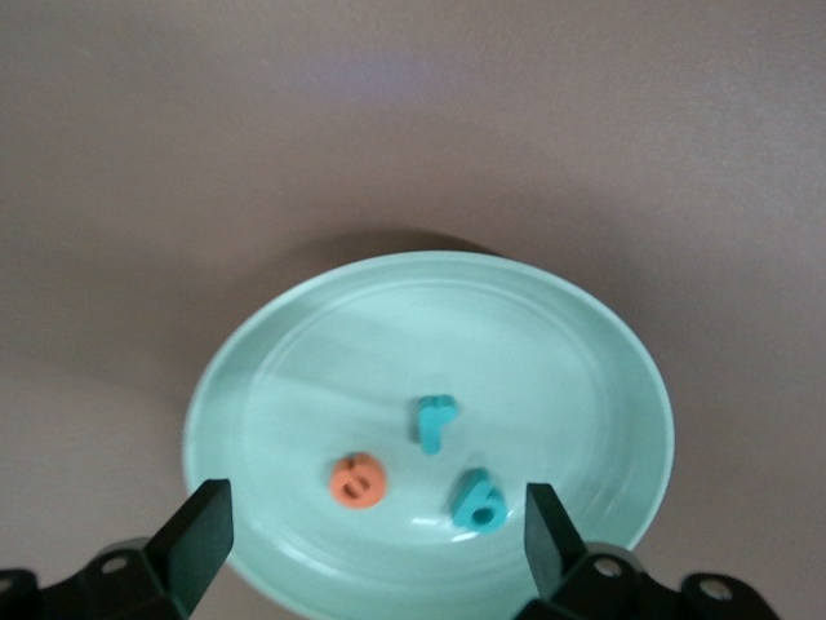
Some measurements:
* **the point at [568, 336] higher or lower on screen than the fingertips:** higher
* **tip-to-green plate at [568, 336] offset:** 7.2cm right / 4.5cm up / 4.1cm forward
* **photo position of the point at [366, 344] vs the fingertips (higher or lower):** higher
